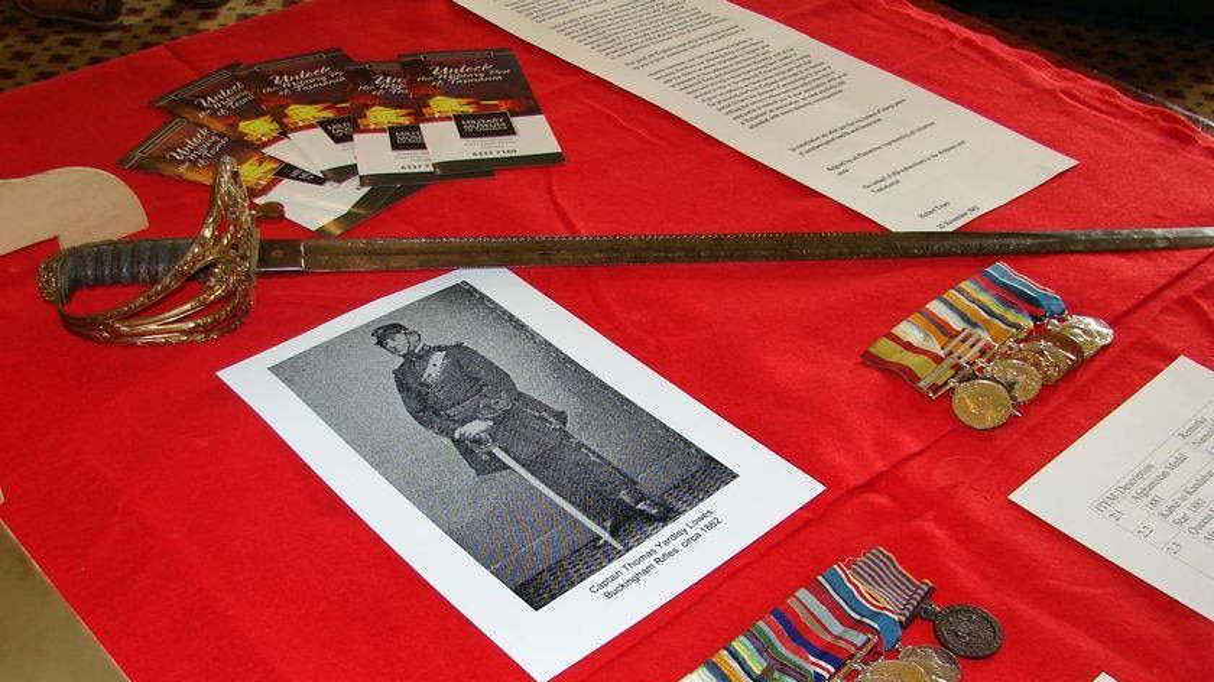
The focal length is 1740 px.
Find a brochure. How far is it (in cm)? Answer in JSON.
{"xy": [257, 177], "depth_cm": 122.4}
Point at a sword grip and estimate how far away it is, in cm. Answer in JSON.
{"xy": [109, 265], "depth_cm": 110.2}
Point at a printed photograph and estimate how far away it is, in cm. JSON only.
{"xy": [502, 438], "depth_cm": 105.1}
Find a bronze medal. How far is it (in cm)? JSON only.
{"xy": [966, 629], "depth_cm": 96.7}
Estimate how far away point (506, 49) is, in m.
1.393
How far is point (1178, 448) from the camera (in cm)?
108.1
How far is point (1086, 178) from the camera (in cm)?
130.1
